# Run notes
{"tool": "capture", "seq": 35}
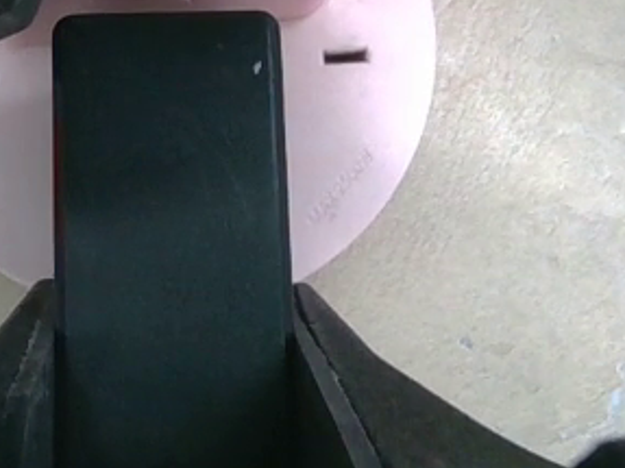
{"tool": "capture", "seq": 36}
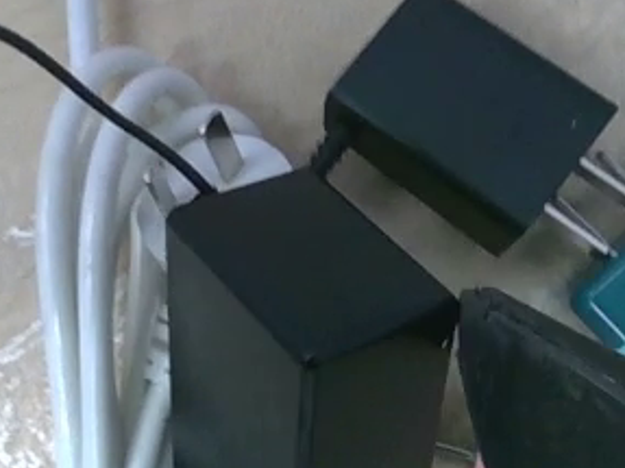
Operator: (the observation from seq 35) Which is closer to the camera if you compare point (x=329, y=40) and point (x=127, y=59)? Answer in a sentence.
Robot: Point (x=127, y=59) is closer to the camera.
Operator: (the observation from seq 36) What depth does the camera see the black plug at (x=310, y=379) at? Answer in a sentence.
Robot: I'd estimate 13.5 cm.
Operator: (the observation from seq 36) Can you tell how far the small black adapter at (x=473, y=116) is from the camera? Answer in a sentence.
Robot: I'd estimate 19.6 cm.
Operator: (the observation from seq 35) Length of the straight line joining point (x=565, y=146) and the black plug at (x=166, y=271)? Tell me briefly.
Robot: Roughly 12.1 cm in a straight line.
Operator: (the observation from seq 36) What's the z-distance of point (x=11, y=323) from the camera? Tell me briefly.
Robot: Estimated at 23.8 cm.
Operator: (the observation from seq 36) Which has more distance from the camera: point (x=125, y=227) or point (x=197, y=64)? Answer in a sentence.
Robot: Point (x=197, y=64), it's more distant.
